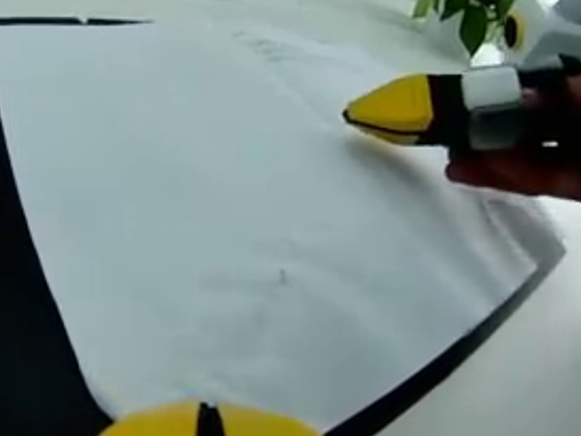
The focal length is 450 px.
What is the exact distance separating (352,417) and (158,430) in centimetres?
8.1

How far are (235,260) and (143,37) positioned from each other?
202 mm

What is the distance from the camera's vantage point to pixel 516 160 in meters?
0.235

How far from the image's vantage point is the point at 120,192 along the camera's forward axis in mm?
172

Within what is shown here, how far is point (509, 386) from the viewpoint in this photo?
19.4 cm

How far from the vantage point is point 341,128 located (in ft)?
0.944

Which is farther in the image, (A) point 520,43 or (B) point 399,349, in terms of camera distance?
(A) point 520,43

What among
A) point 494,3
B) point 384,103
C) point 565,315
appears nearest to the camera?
point 384,103

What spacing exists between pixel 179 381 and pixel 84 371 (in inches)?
1.13

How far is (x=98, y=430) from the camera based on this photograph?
10.6 cm

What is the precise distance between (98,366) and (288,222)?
0.350 feet

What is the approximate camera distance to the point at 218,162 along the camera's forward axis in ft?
0.694

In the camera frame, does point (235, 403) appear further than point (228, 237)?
No

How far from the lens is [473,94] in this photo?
0.220 metres

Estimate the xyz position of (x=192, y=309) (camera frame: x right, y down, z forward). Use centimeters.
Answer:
(-3.2, 3.1, 14.7)

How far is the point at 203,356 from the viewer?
5.33 inches

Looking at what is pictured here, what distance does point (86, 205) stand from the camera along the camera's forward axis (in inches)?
6.28

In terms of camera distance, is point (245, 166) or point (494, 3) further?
point (494, 3)

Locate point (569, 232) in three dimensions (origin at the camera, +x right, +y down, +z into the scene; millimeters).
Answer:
(286, 18, 391)

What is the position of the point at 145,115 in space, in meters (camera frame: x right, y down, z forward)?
(-0.073, -0.053, 0.218)

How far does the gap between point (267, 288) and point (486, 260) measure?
146 millimetres

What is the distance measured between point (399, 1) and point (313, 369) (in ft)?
4.603

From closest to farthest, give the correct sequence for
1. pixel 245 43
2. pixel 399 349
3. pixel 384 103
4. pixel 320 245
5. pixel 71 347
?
pixel 71 347
pixel 399 349
pixel 320 245
pixel 384 103
pixel 245 43
